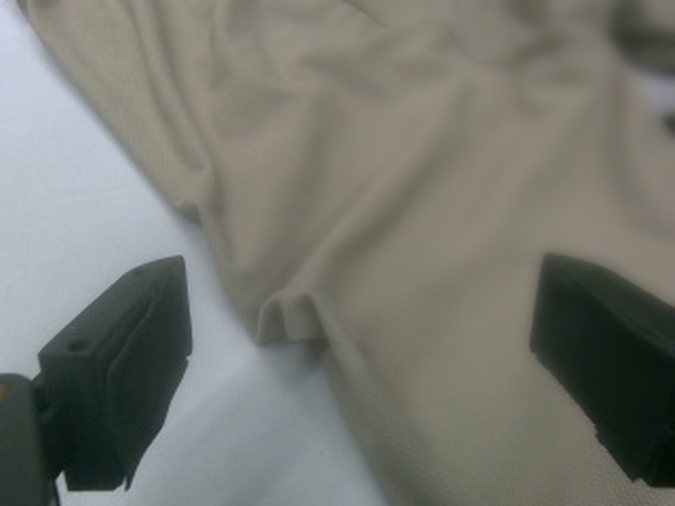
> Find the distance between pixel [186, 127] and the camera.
roughly 17.4 cm
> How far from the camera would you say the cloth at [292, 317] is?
roughly 13.8 cm
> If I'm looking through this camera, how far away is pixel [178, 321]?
roughly 8.7 cm
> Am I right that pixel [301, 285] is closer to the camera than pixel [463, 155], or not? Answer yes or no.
yes
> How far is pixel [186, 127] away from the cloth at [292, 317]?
roughly 8.9 cm
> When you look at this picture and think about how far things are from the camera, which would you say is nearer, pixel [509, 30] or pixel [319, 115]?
pixel [319, 115]
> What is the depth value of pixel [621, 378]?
roughly 7.6 cm
